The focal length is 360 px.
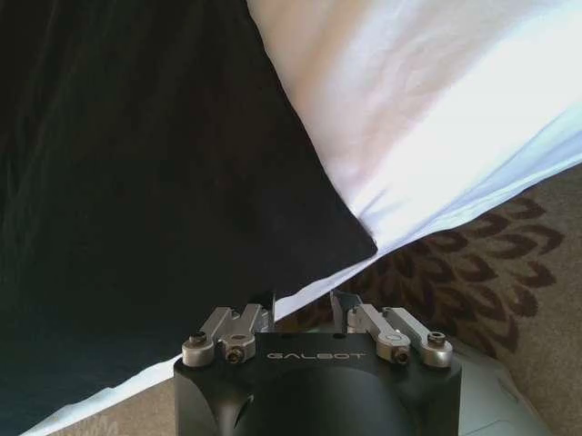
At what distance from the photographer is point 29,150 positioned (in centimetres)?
30.0

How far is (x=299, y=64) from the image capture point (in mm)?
216

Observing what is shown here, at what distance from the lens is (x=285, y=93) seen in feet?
0.736

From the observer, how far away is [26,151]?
30.2cm

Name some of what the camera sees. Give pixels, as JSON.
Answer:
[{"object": "sheet", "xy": [426, 108]}, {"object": "carpet", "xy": [509, 263]}]
